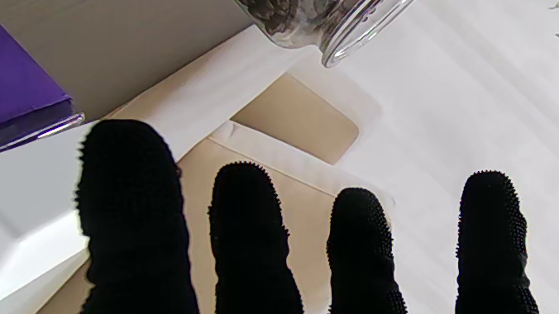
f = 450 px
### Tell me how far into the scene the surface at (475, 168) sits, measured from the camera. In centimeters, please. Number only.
54.3

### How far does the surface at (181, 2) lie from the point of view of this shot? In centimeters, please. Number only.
41.7

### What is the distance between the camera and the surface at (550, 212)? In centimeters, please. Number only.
53.8

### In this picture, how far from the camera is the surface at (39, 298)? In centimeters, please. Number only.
42.1

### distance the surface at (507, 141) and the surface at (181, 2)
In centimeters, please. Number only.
42.8

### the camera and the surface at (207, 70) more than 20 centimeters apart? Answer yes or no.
Yes.

